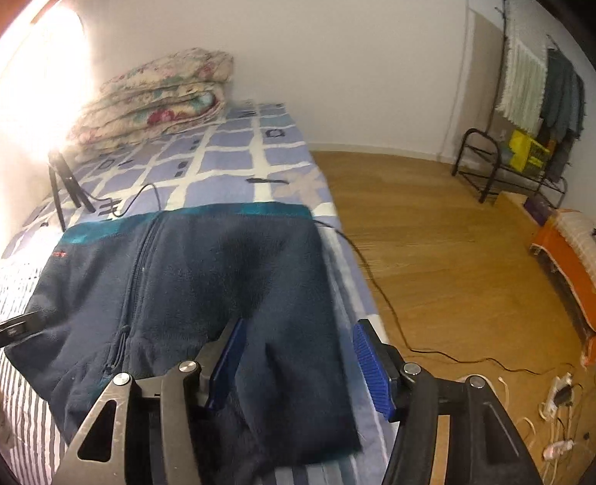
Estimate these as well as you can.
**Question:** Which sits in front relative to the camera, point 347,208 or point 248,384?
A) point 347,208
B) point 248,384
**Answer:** B) point 248,384

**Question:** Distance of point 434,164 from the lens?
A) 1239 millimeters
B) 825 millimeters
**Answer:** A) 1239 millimeters

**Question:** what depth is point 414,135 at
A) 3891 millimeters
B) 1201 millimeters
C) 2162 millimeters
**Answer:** B) 1201 millimeters

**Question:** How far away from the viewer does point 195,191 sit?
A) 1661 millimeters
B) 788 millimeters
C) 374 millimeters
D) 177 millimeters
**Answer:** C) 374 millimeters

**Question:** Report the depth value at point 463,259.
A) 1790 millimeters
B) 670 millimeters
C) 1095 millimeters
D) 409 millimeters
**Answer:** B) 670 millimeters

